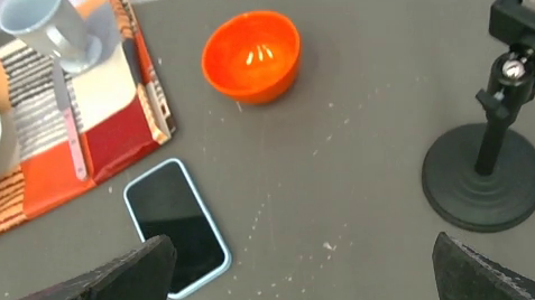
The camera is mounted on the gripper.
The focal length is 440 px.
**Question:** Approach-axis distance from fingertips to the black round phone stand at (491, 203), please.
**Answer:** 16.5 centimetres

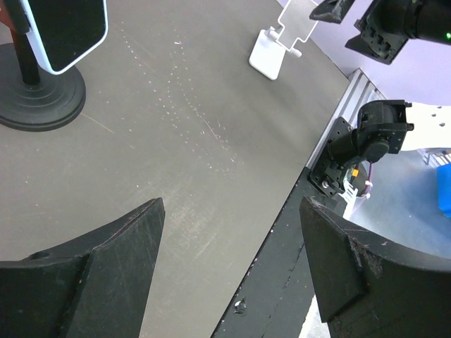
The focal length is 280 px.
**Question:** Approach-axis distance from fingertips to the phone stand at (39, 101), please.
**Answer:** 17.7 centimetres

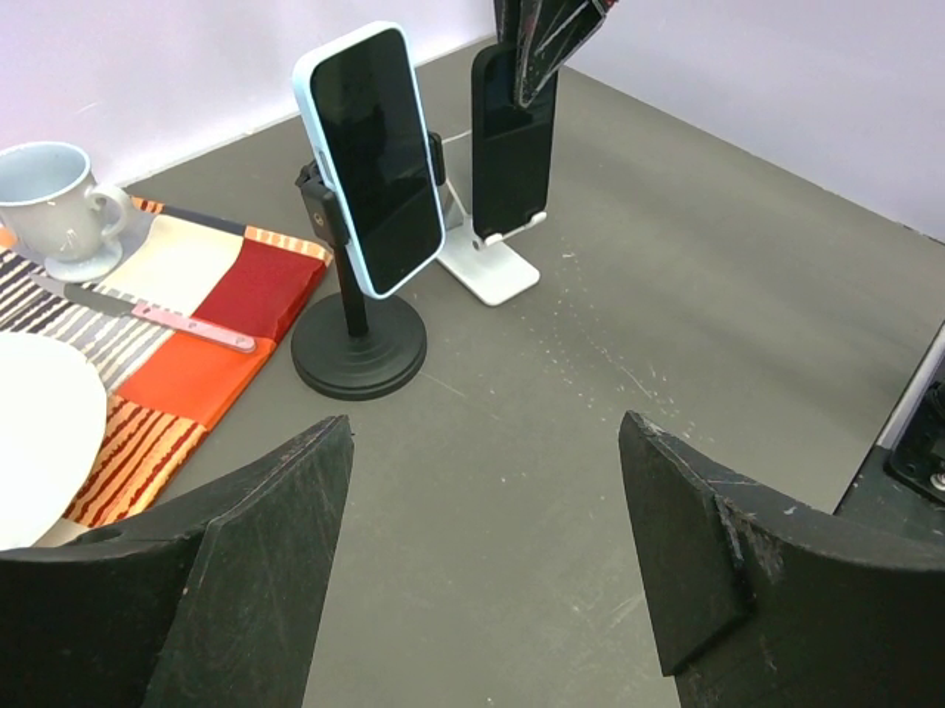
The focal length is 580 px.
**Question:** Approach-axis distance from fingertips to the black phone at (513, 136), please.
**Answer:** 32.3 centimetres

